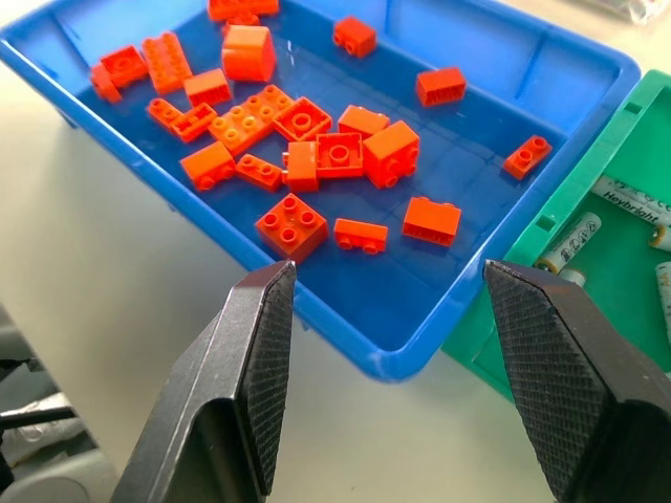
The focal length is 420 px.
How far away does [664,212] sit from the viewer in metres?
0.226

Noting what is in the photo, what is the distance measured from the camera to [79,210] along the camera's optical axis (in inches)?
10.81

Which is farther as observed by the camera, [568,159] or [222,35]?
[222,35]

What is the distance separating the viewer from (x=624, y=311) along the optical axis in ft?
0.714

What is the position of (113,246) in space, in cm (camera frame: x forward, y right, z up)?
(26.0, -13.8, 0.2)

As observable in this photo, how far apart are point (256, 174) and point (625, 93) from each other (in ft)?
0.677

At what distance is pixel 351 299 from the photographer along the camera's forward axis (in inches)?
8.75

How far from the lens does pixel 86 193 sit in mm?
278

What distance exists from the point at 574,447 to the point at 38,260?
11.94 inches

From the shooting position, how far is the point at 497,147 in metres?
0.265

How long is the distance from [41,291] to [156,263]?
76 millimetres

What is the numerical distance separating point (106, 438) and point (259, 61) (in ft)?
0.826

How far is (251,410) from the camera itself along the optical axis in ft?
0.200

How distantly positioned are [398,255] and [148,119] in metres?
0.203

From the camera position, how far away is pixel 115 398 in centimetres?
22.2

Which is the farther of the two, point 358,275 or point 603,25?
point 603,25

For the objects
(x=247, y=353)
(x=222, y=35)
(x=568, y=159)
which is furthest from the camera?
(x=222, y=35)

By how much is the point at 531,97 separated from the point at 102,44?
31.5 centimetres

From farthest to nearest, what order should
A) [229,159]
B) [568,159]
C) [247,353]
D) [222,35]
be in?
1. [222,35]
2. [229,159]
3. [568,159]
4. [247,353]

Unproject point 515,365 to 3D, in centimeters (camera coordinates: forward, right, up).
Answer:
(8.5, 3.8, -2.4)

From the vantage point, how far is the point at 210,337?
6.8 cm

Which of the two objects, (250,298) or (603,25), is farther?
(603,25)

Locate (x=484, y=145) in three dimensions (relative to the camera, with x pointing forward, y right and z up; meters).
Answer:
(0.267, 0.100, 0.069)
